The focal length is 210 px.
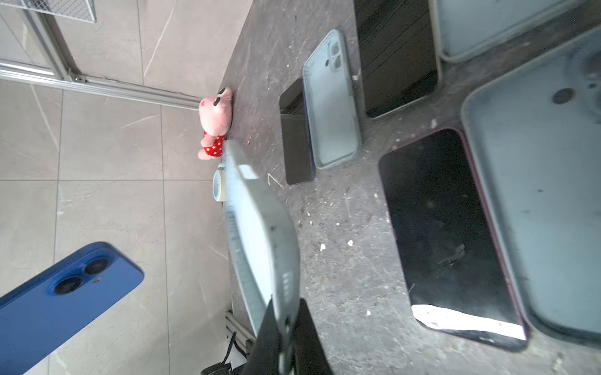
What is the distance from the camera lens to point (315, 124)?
0.30 metres

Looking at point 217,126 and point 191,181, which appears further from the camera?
point 191,181

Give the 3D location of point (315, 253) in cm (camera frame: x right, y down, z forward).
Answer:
(4.1, 9.0, 31.0)

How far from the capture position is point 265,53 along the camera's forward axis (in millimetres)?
430

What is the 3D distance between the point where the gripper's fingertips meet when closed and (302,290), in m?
0.27

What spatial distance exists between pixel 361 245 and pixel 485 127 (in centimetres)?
14.7

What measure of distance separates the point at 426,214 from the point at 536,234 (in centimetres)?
5.9

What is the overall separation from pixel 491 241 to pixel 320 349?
149 millimetres

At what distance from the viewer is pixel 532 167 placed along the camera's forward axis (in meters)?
0.13

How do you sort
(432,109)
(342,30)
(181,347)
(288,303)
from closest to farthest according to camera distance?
(288,303) < (432,109) < (342,30) < (181,347)

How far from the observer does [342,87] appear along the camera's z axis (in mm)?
256

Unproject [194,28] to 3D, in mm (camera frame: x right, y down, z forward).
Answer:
(-242, -390, 549)

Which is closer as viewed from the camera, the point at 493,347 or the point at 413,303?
the point at 493,347

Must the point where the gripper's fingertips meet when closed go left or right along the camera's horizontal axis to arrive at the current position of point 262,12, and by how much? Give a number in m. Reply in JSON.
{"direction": "left", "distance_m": 0.051}

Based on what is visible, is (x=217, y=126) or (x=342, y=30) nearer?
(x=342, y=30)

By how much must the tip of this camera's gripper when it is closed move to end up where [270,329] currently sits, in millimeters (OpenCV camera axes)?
(-5, -5, -23)

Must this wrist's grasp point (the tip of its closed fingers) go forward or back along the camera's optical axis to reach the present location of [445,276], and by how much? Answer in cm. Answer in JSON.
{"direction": "forward", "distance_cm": 7.0}

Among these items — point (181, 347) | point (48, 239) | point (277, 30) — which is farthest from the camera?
point (181, 347)

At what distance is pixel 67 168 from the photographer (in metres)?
0.60

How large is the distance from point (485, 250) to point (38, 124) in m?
0.97

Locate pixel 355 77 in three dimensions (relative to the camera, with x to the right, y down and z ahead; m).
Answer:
(0.078, -0.120, 0.242)

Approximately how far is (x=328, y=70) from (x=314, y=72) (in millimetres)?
32

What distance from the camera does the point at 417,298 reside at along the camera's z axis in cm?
18.4

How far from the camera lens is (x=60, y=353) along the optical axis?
1.699ft

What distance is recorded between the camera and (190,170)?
0.77 metres

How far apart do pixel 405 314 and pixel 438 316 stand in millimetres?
34

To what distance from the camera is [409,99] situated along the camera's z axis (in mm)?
186
